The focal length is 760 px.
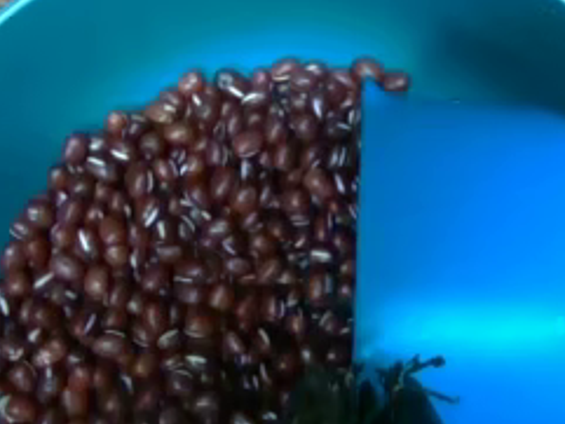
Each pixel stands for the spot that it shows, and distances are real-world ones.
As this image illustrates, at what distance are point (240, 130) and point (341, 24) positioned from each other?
0.116 ft

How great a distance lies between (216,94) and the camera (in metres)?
0.188

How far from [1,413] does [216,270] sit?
0.178 feet

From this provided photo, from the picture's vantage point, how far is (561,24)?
14.2cm

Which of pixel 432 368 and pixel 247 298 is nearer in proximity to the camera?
pixel 432 368

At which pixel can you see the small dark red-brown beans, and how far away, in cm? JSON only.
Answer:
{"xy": [172, 279], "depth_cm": 18.5}

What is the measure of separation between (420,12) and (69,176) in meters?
0.089

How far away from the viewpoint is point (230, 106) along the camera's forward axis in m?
0.188

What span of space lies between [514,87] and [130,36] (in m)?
0.088

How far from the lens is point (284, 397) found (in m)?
0.189

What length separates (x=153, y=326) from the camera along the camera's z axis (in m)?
0.183

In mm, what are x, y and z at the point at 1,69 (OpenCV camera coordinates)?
(-53, -27, 149)

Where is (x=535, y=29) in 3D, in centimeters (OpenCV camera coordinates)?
(5.3, -3.8, 15.0)

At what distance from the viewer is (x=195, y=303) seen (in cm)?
18.5

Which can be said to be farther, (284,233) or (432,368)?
(284,233)

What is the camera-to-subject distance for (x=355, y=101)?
7.44 inches

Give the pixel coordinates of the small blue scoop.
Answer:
(514, 301)

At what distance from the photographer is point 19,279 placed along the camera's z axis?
0.178 m
